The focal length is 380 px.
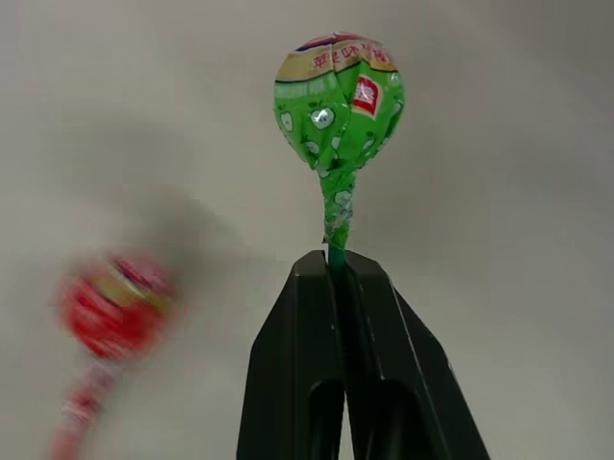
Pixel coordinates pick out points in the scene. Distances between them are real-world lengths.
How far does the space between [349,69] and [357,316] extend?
0.051 meters

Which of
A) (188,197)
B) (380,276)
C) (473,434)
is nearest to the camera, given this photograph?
(473,434)

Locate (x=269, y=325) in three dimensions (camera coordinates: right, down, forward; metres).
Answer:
(-0.007, 0.017, 0.068)

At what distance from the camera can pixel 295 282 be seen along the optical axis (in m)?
0.075

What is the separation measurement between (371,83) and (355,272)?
0.041 m

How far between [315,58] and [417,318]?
5.9 centimetres

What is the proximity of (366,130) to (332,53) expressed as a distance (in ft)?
0.060

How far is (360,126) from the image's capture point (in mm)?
83

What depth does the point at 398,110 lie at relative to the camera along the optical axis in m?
0.087

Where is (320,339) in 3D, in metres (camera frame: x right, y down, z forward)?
(0.002, 0.018, 0.063)

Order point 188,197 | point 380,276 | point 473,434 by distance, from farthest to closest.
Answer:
point 188,197, point 380,276, point 473,434

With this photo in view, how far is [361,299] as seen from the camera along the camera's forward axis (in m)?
0.071

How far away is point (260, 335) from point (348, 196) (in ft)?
0.127

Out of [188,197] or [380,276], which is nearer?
[380,276]

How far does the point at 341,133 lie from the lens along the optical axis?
0.082 meters

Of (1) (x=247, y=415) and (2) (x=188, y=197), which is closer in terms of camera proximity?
(1) (x=247, y=415)

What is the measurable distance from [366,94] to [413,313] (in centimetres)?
4.7

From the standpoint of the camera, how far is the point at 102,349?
114mm

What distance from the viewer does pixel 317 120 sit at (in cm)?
8.1

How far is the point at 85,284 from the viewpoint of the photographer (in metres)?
0.114

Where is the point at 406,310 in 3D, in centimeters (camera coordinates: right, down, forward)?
(1.9, 1.5, 7.1)

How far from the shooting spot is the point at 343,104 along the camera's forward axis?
0.080 metres
